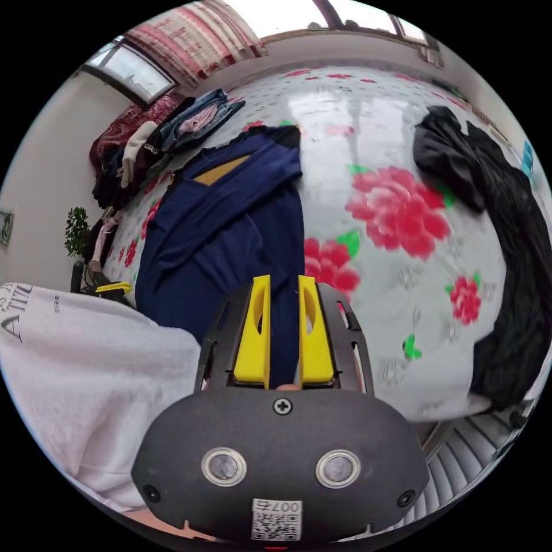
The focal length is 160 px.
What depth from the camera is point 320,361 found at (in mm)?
64

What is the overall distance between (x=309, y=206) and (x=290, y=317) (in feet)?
0.642

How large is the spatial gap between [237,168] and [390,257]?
40.3cm

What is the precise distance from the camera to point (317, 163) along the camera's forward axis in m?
0.283

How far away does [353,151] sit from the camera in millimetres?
262

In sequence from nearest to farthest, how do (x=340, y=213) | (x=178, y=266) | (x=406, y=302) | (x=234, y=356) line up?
(x=234, y=356) → (x=406, y=302) → (x=340, y=213) → (x=178, y=266)

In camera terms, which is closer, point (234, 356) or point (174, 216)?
point (234, 356)

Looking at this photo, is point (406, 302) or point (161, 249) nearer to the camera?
point (406, 302)

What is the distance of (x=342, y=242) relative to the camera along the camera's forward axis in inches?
9.31

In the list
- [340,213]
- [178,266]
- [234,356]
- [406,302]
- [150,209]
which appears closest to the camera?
[234,356]

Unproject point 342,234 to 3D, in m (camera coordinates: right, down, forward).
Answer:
(0.106, -0.077, 0.239)

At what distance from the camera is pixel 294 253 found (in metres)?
0.255

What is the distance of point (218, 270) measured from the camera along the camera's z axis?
0.974ft

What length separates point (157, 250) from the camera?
1.296 feet

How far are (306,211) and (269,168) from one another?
0.152 m

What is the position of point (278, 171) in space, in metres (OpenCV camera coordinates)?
(0.003, -0.227, 0.286)

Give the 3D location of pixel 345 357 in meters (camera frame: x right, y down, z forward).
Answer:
(0.031, 0.034, 0.063)

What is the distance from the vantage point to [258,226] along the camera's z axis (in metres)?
0.289

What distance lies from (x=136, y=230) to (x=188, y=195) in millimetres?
401

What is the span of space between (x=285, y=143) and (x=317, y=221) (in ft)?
0.827

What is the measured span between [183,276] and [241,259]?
158mm

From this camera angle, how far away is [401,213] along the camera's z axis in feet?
0.685

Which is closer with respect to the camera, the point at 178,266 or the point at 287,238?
the point at 287,238
